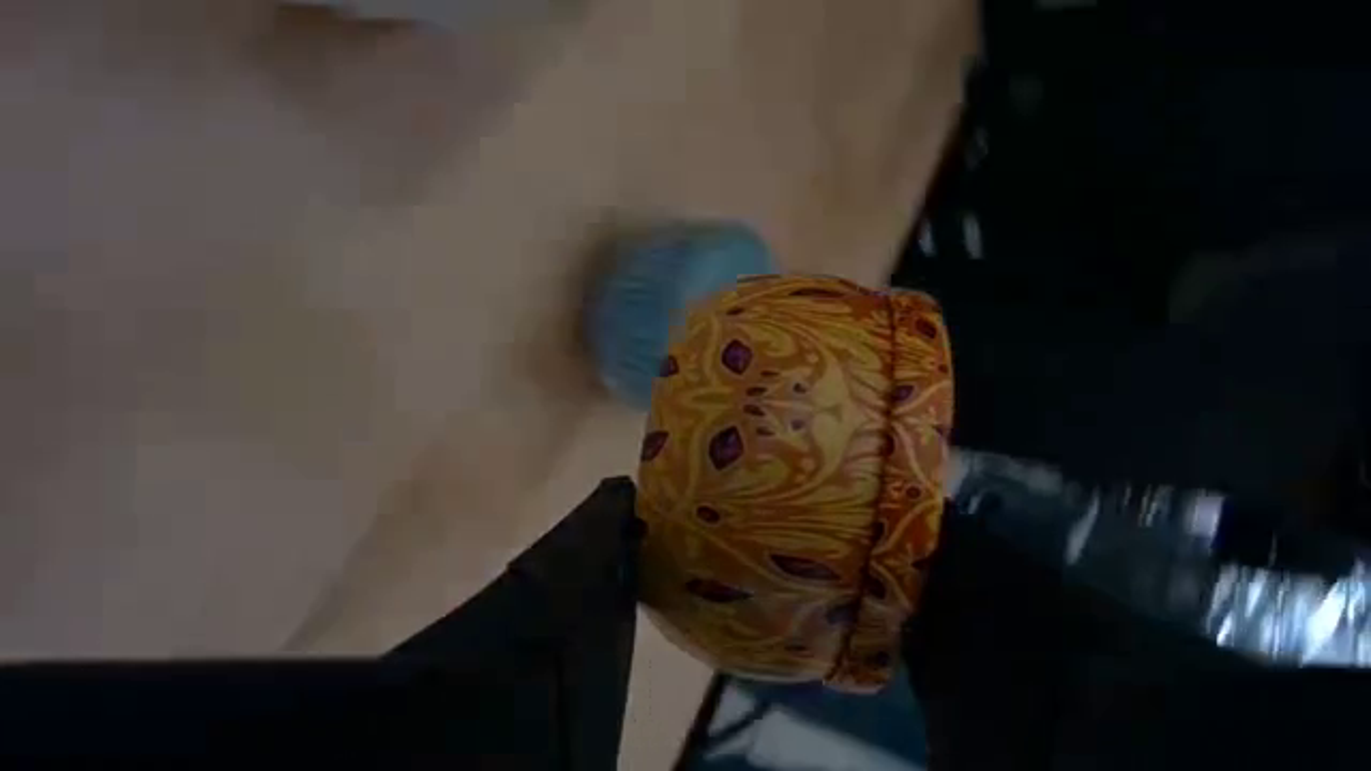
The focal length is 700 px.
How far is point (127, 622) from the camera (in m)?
0.127
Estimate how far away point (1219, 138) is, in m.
0.523
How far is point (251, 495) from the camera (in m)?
0.141
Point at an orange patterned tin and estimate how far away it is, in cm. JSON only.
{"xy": [791, 482], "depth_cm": 8.6}
